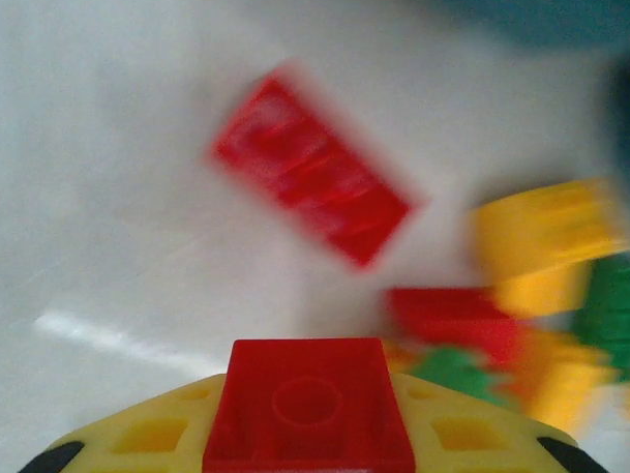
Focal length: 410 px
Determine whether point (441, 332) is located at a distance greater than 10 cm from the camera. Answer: yes
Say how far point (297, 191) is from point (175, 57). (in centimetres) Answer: 5.4 cm
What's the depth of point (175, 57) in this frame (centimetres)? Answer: 12.0 cm
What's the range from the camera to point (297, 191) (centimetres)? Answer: 12.2 cm
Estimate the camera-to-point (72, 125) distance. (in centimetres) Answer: 11.6 cm
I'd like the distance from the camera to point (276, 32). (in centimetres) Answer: 12.8 cm
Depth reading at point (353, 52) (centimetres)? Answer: 13.8 cm
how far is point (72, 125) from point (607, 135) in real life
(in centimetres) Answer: 21.5 cm
